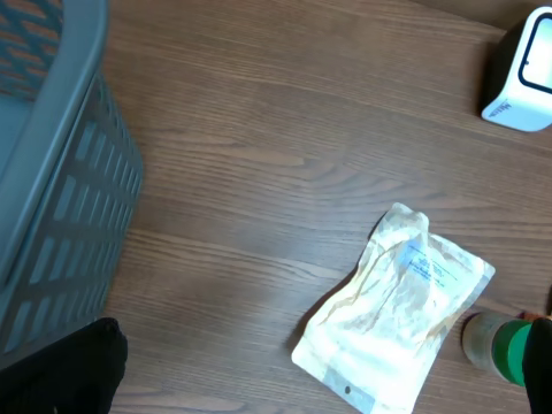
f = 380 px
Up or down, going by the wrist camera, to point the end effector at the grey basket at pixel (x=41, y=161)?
Up
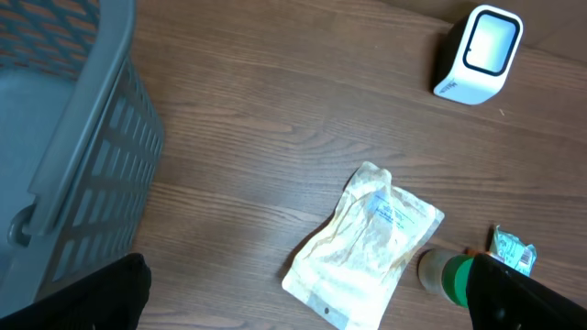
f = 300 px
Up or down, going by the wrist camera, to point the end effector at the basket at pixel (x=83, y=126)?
Up
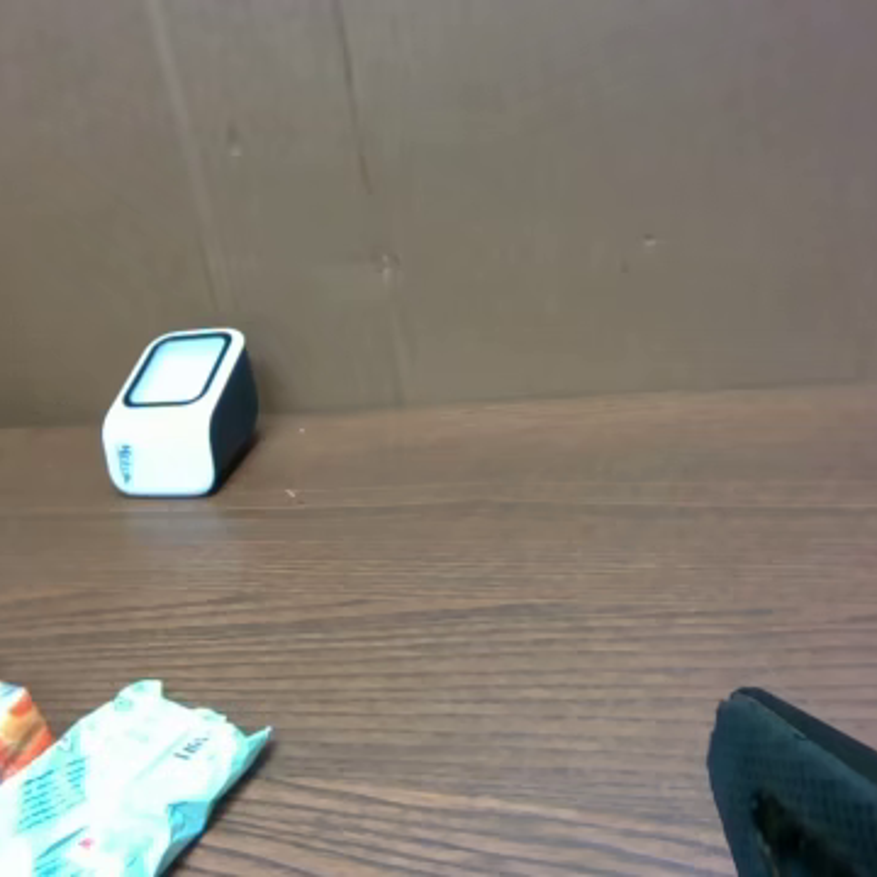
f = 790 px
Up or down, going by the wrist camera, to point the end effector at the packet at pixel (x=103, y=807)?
Down
